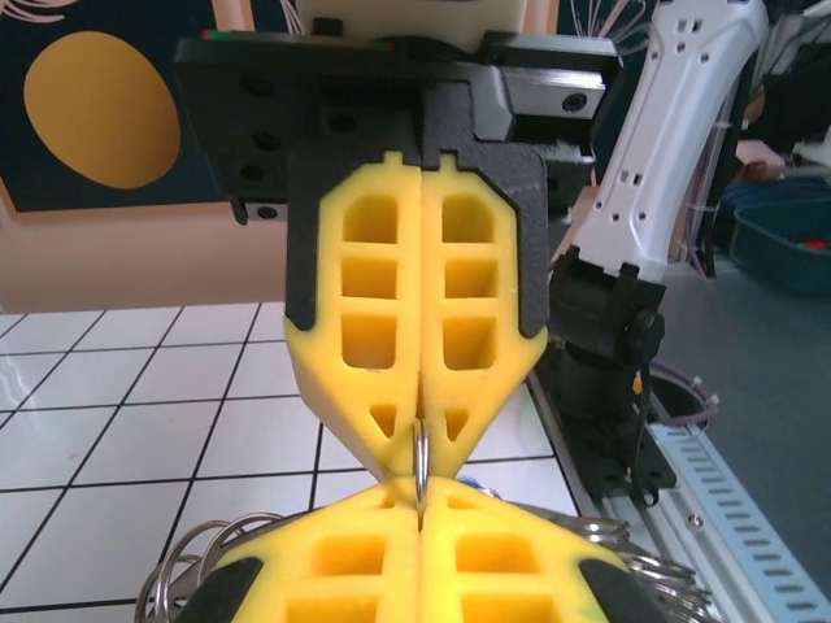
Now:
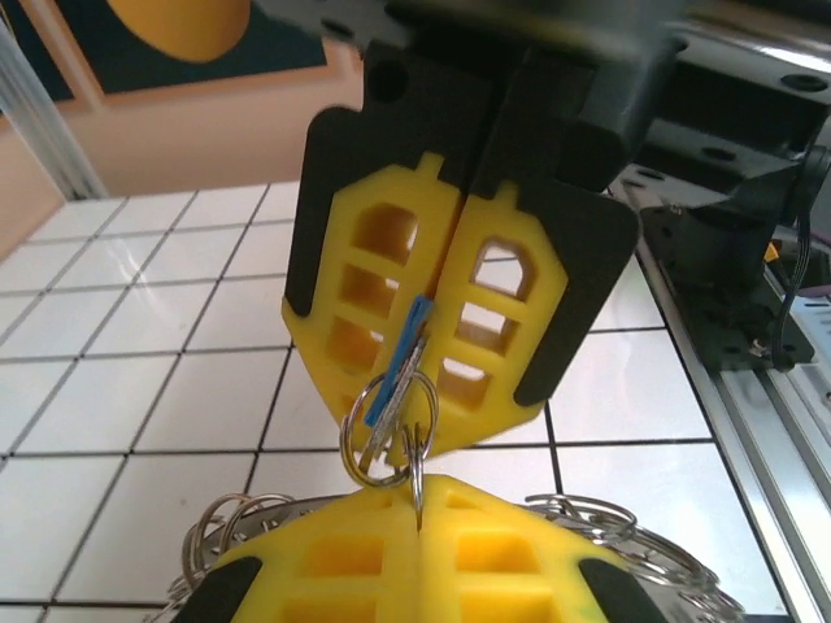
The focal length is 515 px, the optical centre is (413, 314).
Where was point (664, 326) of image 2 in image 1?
[553, 455]
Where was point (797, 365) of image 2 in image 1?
[663, 490]
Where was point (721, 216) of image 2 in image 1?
[593, 356]
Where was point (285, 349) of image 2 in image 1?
[186, 481]
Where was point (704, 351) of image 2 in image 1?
[587, 478]
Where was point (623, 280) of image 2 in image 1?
[520, 410]
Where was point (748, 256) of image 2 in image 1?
[619, 390]
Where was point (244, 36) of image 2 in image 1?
[170, 171]
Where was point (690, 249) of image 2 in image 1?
[571, 384]
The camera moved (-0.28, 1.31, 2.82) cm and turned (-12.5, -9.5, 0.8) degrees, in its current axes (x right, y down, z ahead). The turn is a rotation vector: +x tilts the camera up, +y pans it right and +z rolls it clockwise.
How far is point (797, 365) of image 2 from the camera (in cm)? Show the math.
Match in image 1: (663, 490)
Lens distortion: small
Without the rotation = (663, 490) rotated by (12.5, 9.5, -0.8) degrees = (764, 378)
Shift in x = 764 - 797 = -33 px
Pixels from centre = 764 - 413 = 351 px
Depth = (focal length · move right - pixels from centre · move ahead) / shift = (515 · (-0.28) - 351 · 2.82) / (-33) = (-144.2 - 989.82) / (-33) = -1134.02 / (-33) = 34.4 cm
